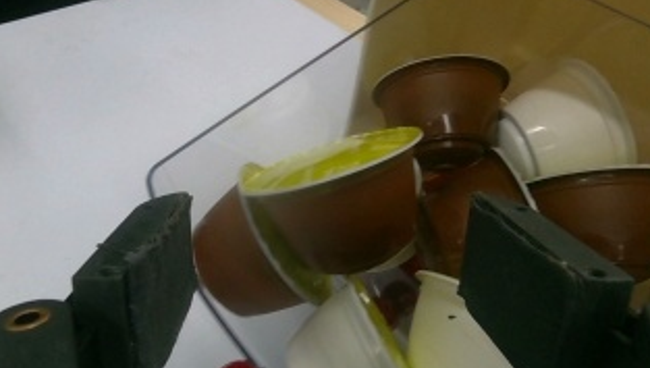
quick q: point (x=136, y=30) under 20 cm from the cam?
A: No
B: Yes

A

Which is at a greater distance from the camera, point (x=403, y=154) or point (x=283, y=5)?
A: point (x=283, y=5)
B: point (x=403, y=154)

A

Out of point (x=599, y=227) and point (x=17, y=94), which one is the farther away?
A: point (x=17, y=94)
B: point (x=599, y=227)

A

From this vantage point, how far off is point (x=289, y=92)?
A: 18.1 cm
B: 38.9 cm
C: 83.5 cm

B

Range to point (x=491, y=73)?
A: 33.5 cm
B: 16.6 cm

B

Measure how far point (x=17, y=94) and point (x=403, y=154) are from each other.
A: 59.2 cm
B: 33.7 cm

B

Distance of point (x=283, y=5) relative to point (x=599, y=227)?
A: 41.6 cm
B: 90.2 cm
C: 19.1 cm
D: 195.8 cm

A

